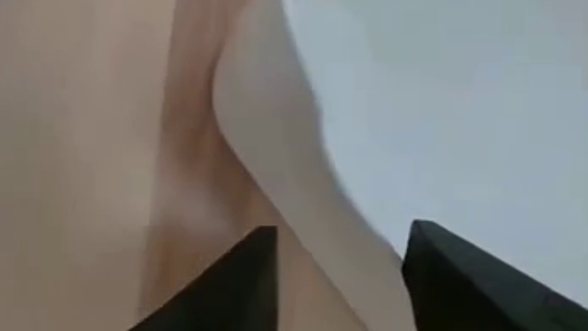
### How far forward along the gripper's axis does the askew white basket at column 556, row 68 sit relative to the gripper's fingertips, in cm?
10.0

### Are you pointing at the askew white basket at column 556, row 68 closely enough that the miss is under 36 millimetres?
Nope

